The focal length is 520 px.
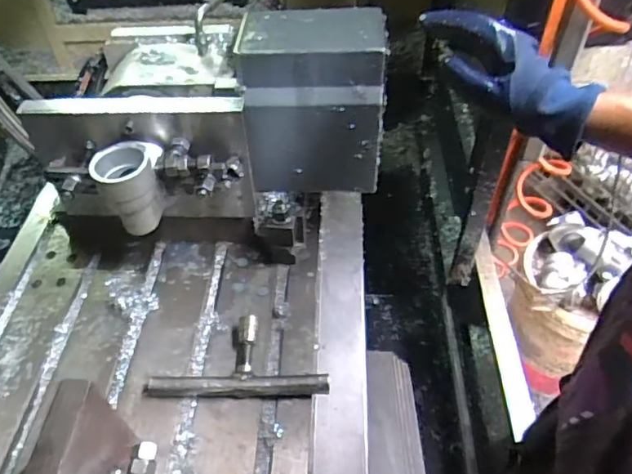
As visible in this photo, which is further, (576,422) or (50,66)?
(50,66)

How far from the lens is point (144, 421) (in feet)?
2.210

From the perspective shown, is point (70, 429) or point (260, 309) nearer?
point (70, 429)

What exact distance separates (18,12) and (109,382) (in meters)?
1.190

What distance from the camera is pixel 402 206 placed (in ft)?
4.496

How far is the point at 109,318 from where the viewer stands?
777 mm

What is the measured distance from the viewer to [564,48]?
73.2 cm

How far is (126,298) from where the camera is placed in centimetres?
79.1

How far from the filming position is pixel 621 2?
2.743ft

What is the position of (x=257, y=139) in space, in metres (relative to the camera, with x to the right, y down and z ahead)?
(-0.081, -0.134, 0.713)

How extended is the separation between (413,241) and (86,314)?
83.0 centimetres

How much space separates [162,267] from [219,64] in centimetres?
34.2

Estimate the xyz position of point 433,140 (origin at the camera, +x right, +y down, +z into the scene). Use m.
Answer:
(0.289, -0.241, 1.321)

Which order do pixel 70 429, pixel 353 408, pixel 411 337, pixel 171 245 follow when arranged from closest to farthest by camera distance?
pixel 70 429 → pixel 353 408 → pixel 171 245 → pixel 411 337

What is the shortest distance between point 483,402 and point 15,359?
79.0cm

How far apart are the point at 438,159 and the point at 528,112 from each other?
0.730 meters

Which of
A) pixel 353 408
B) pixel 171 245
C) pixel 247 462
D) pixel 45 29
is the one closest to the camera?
pixel 247 462

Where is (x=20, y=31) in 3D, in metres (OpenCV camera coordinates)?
(-0.847, -0.588, 1.426)

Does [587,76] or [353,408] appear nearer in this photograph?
[353,408]

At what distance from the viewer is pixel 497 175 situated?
0.866 metres

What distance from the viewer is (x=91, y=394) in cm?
50.5

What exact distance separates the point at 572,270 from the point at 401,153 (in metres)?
0.635

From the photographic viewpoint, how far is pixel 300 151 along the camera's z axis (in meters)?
0.733
